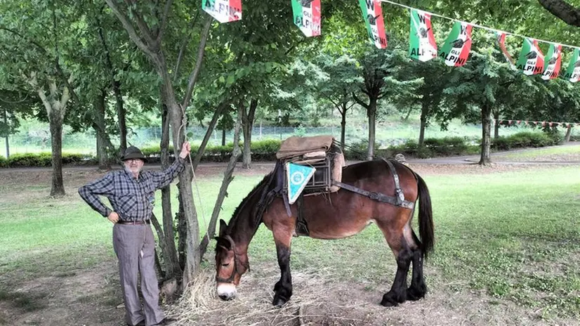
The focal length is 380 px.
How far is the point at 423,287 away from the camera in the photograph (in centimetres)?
415

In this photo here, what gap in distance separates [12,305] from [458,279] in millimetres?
5085

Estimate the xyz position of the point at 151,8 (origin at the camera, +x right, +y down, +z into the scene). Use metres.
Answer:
(-1.34, -1.49, 3.72)

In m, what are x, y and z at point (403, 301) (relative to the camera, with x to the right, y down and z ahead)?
(1.19, 1.44, 4.03)

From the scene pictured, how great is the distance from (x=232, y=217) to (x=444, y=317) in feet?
7.83

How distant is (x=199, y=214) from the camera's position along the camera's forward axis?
901 cm

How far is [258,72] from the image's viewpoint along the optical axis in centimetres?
389

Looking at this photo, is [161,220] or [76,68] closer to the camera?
[76,68]

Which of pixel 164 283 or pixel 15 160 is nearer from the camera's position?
pixel 164 283

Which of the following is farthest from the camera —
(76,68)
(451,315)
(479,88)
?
(479,88)

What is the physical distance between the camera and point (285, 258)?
13.6 feet

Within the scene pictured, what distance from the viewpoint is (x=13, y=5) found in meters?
6.65

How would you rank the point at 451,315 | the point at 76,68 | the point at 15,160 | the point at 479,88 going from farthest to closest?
the point at 15,160
the point at 479,88
the point at 76,68
the point at 451,315

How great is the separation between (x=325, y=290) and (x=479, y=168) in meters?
15.8

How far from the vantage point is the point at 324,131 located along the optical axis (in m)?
28.0

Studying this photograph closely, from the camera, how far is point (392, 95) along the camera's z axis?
1852 centimetres

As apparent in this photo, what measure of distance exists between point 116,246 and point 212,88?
1.77 meters

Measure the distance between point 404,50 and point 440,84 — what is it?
2667mm

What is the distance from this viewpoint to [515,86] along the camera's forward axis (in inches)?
647

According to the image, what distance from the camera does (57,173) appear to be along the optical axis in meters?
12.3

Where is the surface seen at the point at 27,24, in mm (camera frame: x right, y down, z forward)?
(-4292, -2264, 6277)

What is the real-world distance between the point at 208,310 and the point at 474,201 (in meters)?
8.24
